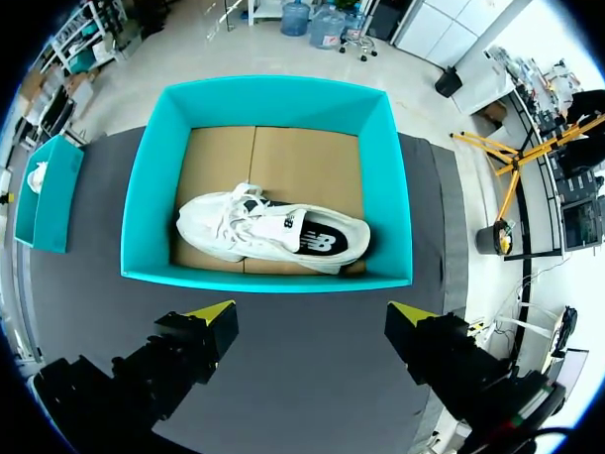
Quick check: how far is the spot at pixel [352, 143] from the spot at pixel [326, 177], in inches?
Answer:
approx 3.9 inches
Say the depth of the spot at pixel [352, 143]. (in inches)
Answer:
It's roughly 15.5 inches from the lens.
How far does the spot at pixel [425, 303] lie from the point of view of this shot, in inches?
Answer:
About 14.3 inches from the camera.
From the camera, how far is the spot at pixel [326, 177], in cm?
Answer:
The spot at pixel [326, 177] sits about 37.6 centimeters away.
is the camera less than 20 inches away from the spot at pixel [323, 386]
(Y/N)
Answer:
Y
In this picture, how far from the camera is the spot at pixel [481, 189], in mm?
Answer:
The camera is 1360 millimeters from the spot at pixel [481, 189].
